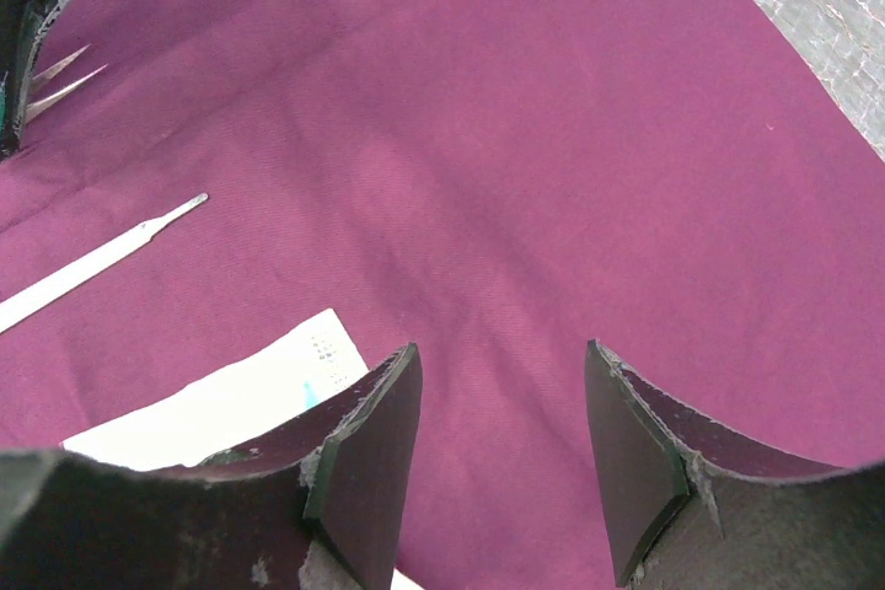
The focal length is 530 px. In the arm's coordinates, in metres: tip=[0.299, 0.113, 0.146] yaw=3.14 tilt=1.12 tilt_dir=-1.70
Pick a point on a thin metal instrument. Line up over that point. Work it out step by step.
Thin metal instrument: at (74, 275)
Going straight down, the gripper lands at: (442, 383)
Offset right in the image ≈ -0.174 m
Offset up in the image ≈ 0.048 m
Image right, in the arm's axes = (cos(yaw), sin(yaw)) = (cos(3.14), sin(3.14)) = (-1.000, 0.002)
Image up, in the arm's axes = (-sin(yaw), cos(yaw)) = (-0.002, -1.000)
Move = offset right × image right + offset up × image up = -0.174 × (-1.000, 0.002) + 0.048 × (-0.002, -1.000) = (0.174, -0.048) m
Goal = tip + move = (0.299, 0.113) + (0.174, -0.048) = (0.473, 0.065) m
Distance to move = √(0.174² + (-0.048)²) = 0.180 m
Lined up before moving (within 0.02 m)? 0.180 ≥ 0.02, so no
